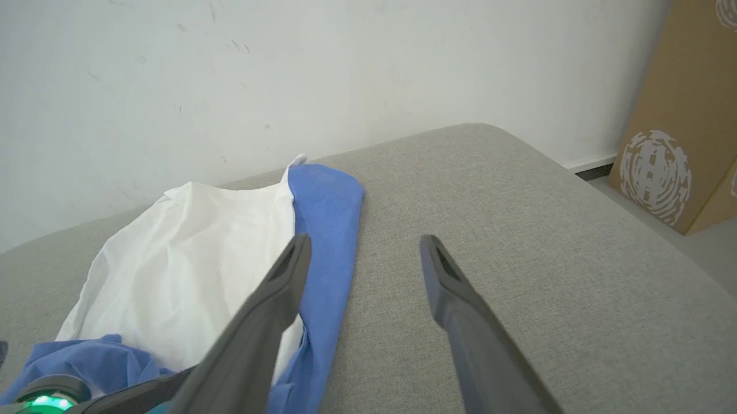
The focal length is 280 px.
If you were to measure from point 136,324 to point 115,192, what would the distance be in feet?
1.824

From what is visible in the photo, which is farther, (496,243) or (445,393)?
(496,243)

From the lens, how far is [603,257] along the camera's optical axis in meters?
0.257

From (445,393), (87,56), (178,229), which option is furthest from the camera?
(87,56)

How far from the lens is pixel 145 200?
691 millimetres

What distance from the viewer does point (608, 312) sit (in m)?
0.218

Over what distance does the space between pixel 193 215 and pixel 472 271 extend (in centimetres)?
34.3

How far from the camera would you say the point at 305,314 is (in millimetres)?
240

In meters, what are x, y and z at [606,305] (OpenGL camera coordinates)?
(0.195, -0.081, -0.223)

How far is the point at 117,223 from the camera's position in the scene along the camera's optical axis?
1.597ft

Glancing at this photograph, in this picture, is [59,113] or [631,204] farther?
[631,204]

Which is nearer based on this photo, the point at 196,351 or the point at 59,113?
the point at 196,351

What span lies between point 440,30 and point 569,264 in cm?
50.2

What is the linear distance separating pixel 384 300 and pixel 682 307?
23.9 cm

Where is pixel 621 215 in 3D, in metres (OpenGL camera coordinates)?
(0.276, -0.010, -0.298)

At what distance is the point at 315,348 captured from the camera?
22.1 cm

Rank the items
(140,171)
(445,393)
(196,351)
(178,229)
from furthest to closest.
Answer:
1. (140,171)
2. (178,229)
3. (196,351)
4. (445,393)

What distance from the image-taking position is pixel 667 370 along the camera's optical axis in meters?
0.183

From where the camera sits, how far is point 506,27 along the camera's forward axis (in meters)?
0.568

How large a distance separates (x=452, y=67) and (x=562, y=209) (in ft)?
1.372

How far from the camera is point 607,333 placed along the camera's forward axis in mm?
208

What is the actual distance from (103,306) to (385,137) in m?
0.575

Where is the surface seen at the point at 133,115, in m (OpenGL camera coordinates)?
(-0.472, 0.186, -0.569)
